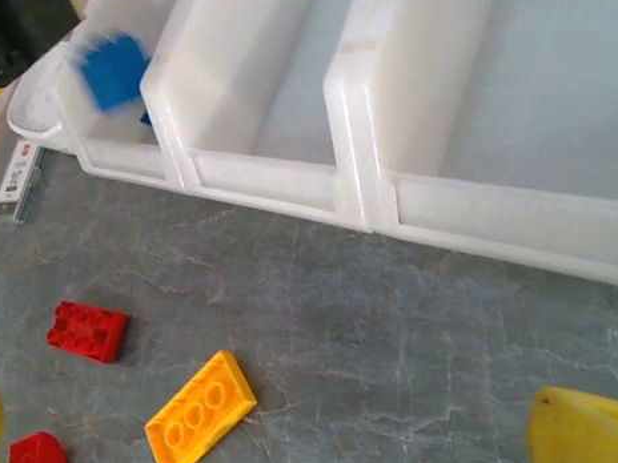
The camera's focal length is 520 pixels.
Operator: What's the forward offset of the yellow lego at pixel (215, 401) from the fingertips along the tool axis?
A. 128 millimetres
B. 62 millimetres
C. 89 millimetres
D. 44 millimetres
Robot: A.
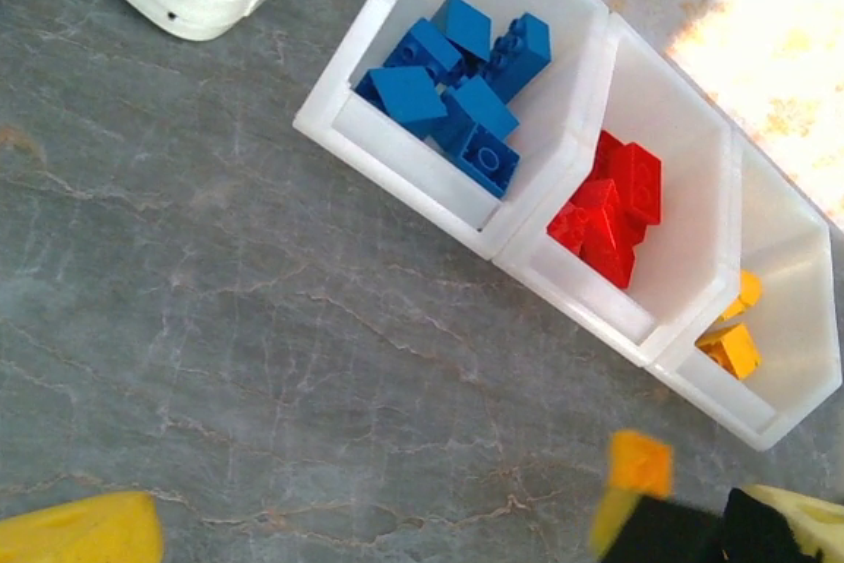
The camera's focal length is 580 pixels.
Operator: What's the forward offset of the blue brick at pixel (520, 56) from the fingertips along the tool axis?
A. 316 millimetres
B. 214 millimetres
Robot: A.
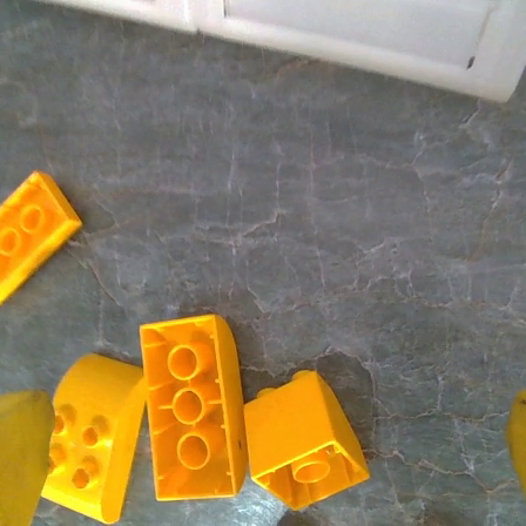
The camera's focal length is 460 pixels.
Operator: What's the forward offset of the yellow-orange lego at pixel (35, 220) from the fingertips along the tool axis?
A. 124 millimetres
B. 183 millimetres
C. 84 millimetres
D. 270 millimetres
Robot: A.
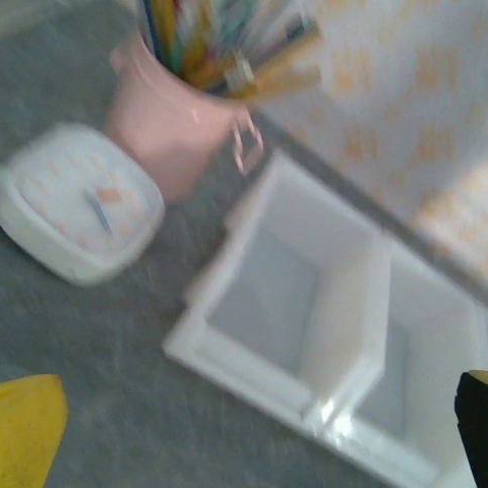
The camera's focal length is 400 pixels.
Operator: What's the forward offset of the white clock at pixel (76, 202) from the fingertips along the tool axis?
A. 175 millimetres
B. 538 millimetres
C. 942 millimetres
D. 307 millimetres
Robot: A.
